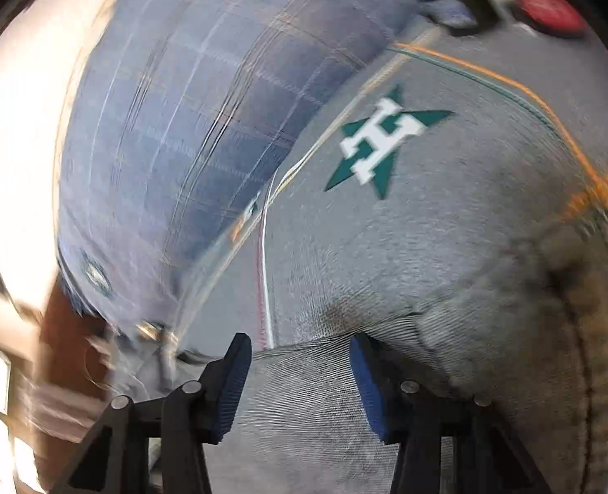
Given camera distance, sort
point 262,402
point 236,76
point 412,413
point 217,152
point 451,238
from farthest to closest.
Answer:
point 217,152
point 236,76
point 262,402
point 451,238
point 412,413

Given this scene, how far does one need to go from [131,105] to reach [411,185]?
444 mm

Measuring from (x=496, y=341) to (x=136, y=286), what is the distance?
677 millimetres

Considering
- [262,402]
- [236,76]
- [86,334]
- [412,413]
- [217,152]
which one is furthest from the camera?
[86,334]

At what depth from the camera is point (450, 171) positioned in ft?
0.381

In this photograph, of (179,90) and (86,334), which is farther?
(86,334)

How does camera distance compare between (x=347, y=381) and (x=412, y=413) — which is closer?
(x=412, y=413)

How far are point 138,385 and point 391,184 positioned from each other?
73.6 centimetres

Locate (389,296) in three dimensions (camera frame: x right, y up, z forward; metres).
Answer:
(0.044, -0.025, 0.124)

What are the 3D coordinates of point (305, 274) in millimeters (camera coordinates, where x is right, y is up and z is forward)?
(1, -20, 188)

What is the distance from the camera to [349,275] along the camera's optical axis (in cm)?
15.2

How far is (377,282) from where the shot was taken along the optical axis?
13.3 cm

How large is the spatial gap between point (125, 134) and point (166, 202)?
0.513ft

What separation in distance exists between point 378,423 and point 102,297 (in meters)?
0.807

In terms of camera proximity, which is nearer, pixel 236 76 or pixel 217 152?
pixel 236 76

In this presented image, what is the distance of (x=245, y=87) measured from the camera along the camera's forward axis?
0.306 meters

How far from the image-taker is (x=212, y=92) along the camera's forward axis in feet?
1.010

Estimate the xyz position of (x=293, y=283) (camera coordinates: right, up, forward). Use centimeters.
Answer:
(-0.8, -2.8, 19.7)

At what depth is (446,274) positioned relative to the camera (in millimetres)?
101

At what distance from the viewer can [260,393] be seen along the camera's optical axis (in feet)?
0.590

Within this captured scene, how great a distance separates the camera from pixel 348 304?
145 mm

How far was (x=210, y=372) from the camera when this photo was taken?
0.082m

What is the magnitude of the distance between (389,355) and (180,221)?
1.451ft
